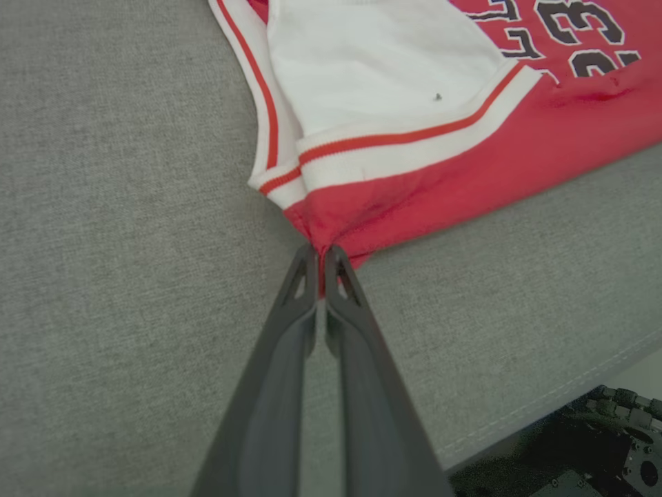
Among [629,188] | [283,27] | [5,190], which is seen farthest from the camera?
[629,188]

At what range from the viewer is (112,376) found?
121 millimetres

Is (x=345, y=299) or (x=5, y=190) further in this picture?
(x=5, y=190)

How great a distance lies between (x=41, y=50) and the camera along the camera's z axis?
0.466ft

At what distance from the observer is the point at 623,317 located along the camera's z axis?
194mm

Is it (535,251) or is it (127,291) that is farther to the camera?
(535,251)

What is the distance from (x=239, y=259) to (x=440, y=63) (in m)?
0.141

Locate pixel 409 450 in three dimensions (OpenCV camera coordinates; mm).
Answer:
(13, 33, 57)

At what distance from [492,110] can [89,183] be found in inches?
7.51

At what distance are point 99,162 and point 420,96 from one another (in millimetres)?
151

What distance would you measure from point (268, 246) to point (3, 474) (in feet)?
0.410

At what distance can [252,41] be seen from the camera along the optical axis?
0.164m

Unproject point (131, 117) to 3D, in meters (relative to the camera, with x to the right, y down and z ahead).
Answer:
(-0.089, -0.059, 0.143)

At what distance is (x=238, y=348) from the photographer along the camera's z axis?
134 millimetres

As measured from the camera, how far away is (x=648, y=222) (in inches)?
8.31

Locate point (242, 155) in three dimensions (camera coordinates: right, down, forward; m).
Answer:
(-0.040, -0.043, 0.150)

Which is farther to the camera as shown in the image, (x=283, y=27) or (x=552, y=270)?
(x=552, y=270)

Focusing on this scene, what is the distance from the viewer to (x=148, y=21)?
0.158 m

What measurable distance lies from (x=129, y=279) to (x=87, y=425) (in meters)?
0.054

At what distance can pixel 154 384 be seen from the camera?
0.124m

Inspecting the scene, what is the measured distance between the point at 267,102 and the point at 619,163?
0.712ft

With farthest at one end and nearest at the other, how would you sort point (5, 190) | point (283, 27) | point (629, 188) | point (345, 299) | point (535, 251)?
1. point (629, 188)
2. point (535, 251)
3. point (283, 27)
4. point (5, 190)
5. point (345, 299)

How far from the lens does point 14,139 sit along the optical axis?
0.422ft
